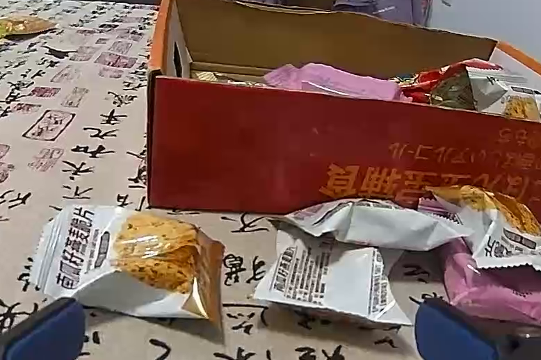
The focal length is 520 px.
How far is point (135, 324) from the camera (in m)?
0.190
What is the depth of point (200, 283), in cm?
19.0
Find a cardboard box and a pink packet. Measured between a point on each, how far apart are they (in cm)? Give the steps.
Cardboard box: at (227, 146), depth ≈ 24.4 cm
Pink packet: at (316, 76), depth ≈ 34.0 cm
Difference in the image plane ≈ 7.5 cm
Depth difference = 34.0 − 24.4 = 9.6 cm
Straight-line distance = √(difference in the image plane² + depth difference²) = √(7.5² + 9.6²) = 12.2 cm
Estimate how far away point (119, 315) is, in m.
0.192
